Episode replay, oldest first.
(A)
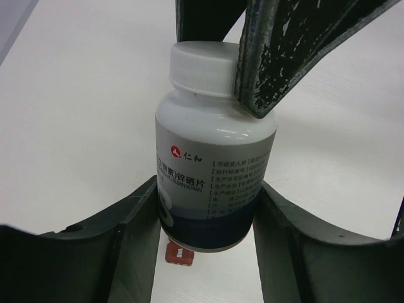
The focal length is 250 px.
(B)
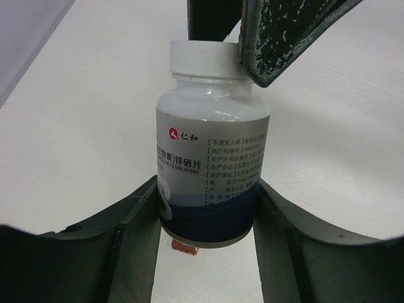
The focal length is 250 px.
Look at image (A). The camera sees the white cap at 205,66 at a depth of 75 millimeters.
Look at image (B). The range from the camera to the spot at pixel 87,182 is 414 millimeters.
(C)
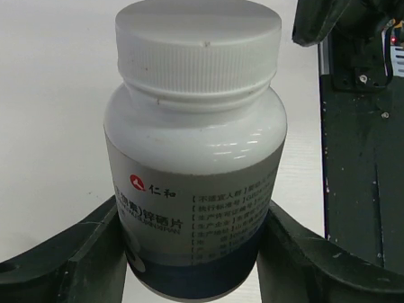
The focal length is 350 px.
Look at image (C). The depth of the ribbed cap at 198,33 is 72 millimeters.
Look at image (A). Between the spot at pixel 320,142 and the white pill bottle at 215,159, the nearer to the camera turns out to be the white pill bottle at 215,159.
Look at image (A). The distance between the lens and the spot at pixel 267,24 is 63 millimeters.
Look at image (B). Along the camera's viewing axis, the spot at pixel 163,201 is 112 millimeters out.
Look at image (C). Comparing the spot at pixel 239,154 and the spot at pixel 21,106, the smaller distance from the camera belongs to the spot at pixel 239,154.
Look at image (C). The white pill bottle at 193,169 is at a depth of 80 millimeters.
